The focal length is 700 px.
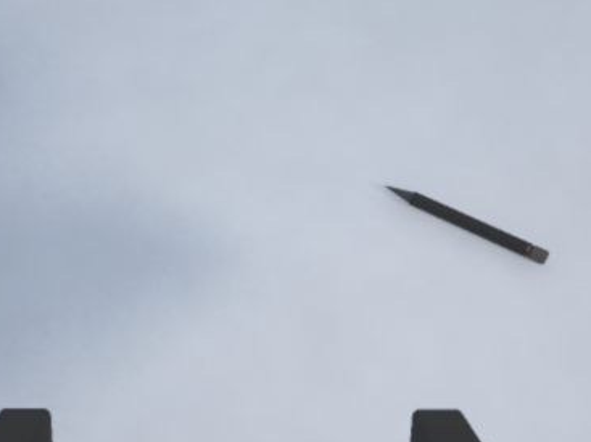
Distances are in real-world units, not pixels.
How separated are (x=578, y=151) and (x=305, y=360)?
19.5cm

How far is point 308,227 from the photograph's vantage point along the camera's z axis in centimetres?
36.9

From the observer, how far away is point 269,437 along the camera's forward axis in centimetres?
31.0

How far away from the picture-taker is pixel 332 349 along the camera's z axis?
0.33 meters

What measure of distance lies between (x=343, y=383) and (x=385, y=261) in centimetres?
6.9

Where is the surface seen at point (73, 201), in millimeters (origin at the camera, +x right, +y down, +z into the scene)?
(-122, -11, 376)

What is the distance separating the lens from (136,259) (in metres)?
0.36

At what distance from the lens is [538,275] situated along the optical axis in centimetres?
35.6

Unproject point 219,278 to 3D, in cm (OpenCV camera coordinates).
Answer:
(-3.9, 2.9, 35.2)

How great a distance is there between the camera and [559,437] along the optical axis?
0.31m

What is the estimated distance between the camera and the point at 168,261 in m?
0.36

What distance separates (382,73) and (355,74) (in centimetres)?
1.6

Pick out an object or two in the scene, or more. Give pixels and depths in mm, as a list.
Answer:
- pen [474, 225]: 363 mm

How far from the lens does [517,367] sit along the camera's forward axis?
330 millimetres
